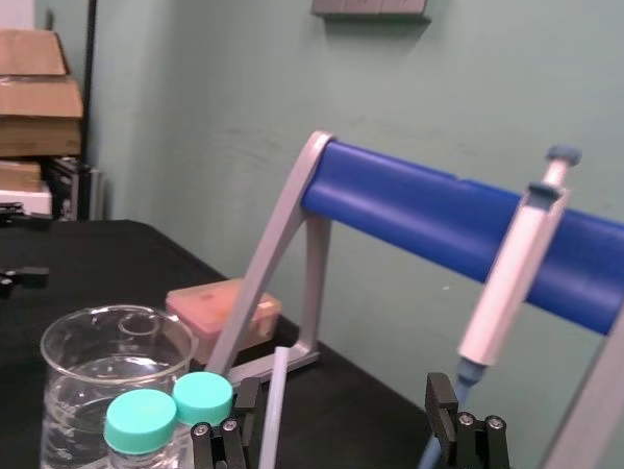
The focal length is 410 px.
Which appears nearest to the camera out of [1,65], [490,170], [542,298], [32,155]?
[542,298]

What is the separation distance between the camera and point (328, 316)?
2.976ft

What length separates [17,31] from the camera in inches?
58.69

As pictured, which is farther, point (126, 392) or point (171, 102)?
point (171, 102)

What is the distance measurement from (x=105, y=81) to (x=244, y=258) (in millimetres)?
1043

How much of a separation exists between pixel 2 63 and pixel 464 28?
1.58 meters

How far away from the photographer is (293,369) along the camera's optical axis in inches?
19.03

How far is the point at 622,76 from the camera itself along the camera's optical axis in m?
0.54

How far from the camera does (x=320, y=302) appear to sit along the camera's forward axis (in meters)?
0.48

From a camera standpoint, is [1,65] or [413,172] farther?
[1,65]

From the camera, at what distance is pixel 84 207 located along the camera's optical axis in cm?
141.2

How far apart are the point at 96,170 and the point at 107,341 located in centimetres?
146.2

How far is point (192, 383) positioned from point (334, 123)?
2.354ft

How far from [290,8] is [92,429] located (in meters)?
0.94

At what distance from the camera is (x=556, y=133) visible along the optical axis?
0.59m

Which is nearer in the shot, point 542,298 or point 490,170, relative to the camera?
point 542,298

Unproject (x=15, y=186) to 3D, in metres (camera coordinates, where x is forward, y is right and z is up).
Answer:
(1.519, -1.089, 0.178)

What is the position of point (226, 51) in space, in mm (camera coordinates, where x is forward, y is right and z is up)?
(1102, -226, 485)

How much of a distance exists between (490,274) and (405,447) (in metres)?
0.22

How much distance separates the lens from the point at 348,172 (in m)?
0.37

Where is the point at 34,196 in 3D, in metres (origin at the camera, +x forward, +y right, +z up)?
(1.514, -1.015, 0.139)

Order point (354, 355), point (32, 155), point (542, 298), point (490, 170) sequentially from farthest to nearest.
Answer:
point (32, 155)
point (354, 355)
point (490, 170)
point (542, 298)

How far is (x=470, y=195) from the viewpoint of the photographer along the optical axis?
30.3 centimetres
